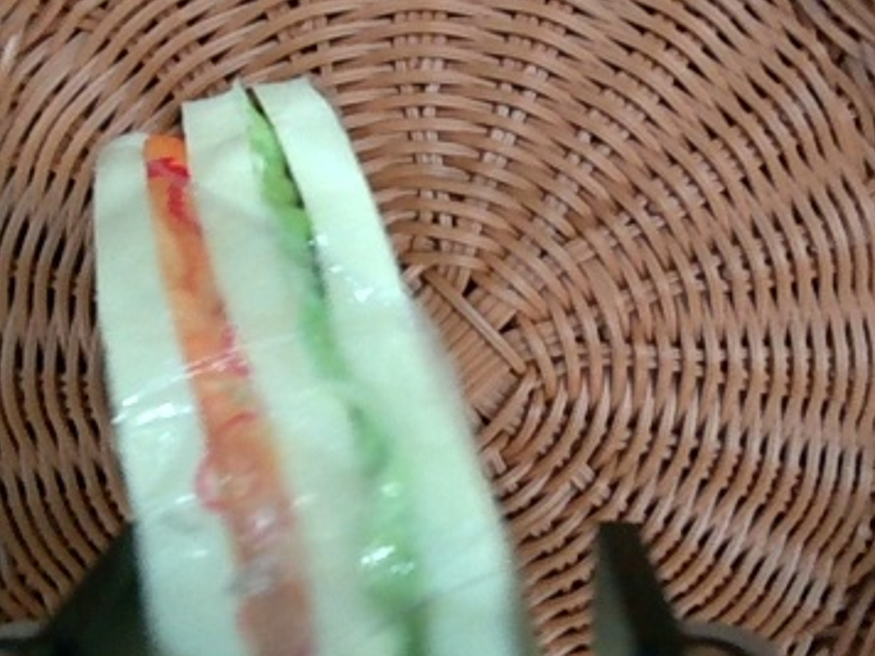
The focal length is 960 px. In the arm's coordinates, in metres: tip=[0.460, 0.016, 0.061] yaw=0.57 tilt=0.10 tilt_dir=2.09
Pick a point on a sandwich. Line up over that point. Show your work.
Sandwich: at (308, 465)
Where the gripper would land: (388, 558)
Offset right in the picture ≈ -0.009 m
Offset up in the picture ≈ 0.025 m
Picture right, in the arm's axes = (cos(yaw), sin(yaw)) = (cos(0.57), sin(0.57)) = (0.842, 0.540)
Picture up, in the arm's axes = (-sin(yaw), cos(yaw)) = (-0.540, 0.842)
Move = offset right × picture right + offset up × picture up = -0.009 × (0.842, 0.540) + 0.025 × (-0.540, 0.842) = (-0.021, 0.016) m
Target = tip + move = (0.460, 0.016) + (-0.021, 0.016) = (0.439, 0.032) m
Distance to move = √((-0.021)² + 0.016²) = 0.026 m
Lined up already (within 0.02 m)? 0.026 ≥ 0.02, so no
